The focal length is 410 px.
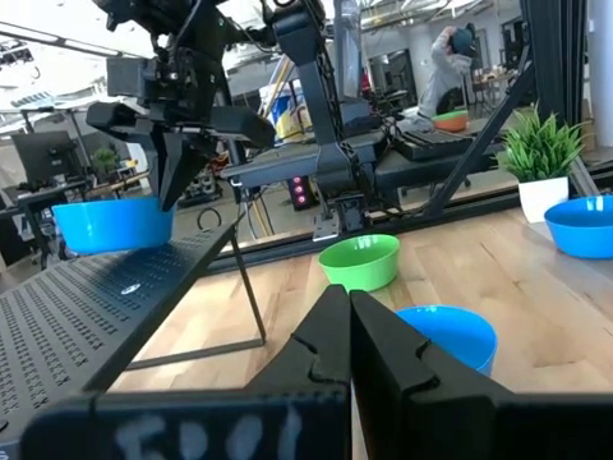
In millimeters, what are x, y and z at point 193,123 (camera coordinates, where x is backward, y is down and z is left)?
(-411, -105, 112)

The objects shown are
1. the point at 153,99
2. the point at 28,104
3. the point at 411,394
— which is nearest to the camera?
the point at 411,394

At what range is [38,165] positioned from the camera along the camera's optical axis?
3849 mm

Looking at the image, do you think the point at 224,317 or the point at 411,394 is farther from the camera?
the point at 224,317

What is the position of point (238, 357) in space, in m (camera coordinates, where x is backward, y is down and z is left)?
(-0.571, 0.176, 0.094)

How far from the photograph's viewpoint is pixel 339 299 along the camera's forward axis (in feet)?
0.313

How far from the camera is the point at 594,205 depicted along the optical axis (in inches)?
25.95

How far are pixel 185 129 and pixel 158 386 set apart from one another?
34.6 cm

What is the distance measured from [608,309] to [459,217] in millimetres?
424

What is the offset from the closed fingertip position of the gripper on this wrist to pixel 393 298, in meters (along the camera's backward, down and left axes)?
(-0.513, 0.083, -0.120)

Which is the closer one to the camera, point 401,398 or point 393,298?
point 401,398

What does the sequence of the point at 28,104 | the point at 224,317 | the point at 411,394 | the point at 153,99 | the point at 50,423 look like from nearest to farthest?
the point at 50,423, the point at 411,394, the point at 153,99, the point at 224,317, the point at 28,104

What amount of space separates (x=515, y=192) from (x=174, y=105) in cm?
77.4

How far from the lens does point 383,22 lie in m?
3.813

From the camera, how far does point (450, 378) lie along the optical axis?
0.201 feet

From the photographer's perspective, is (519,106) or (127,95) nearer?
(127,95)

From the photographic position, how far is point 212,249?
0.415 m

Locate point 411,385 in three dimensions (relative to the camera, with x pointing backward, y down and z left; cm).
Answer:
(-6.0, 2.3, -1.5)

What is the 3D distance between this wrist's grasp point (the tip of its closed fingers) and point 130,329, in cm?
20.5

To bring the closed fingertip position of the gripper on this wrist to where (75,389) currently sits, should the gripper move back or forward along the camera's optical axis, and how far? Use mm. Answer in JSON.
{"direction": "forward", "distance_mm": 98}

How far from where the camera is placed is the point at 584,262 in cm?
58.6

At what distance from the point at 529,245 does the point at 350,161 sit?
0.333 m

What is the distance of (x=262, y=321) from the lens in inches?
25.57

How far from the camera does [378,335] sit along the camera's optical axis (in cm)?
7.7

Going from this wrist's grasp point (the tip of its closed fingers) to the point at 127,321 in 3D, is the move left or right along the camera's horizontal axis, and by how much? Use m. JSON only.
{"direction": "left", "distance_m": 0.134}

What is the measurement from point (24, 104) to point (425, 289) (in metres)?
5.207

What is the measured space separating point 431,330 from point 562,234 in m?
0.311
